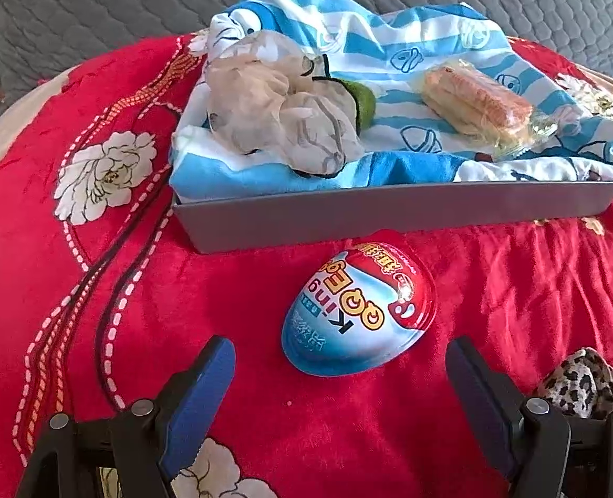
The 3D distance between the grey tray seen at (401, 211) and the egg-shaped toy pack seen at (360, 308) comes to 6.8 cm.
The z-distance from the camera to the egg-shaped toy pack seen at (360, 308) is 11.4 cm.
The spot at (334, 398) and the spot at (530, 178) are 15.7 cm apart.
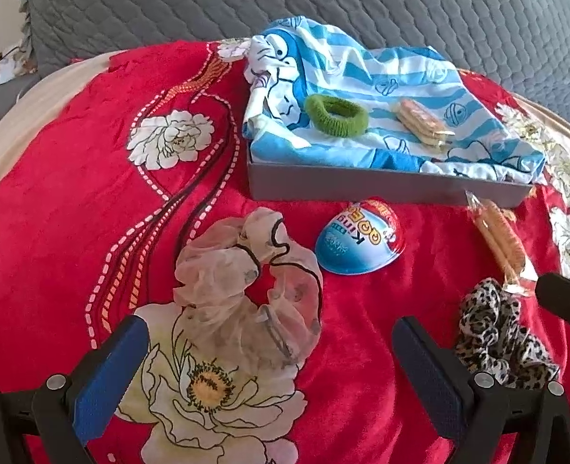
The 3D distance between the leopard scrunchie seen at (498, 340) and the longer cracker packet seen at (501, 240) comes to 8.2 cm.
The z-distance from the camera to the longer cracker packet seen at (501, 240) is 19.1 cm.
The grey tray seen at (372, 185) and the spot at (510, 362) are 17.9 cm apart.
